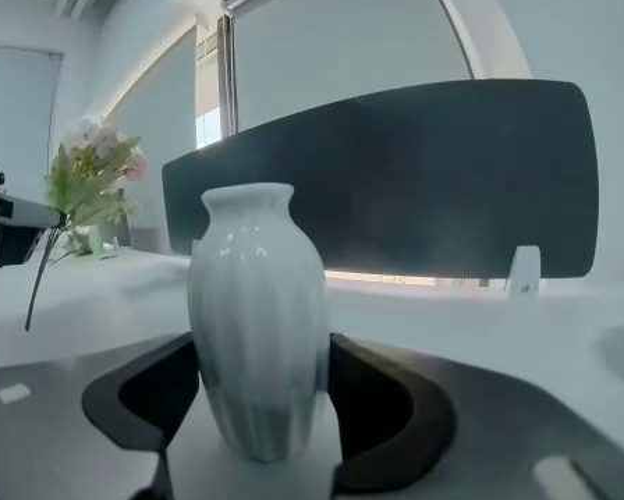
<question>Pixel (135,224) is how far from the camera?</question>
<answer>88.7 cm</answer>
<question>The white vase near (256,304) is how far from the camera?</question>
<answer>5.9 cm</answer>
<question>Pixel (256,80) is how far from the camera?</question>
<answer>54.2 cm</answer>
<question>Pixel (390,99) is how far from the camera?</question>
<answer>22.1 cm</answer>
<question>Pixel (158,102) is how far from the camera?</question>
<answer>66.1 cm</answer>
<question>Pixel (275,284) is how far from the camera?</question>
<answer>6.2 cm</answer>
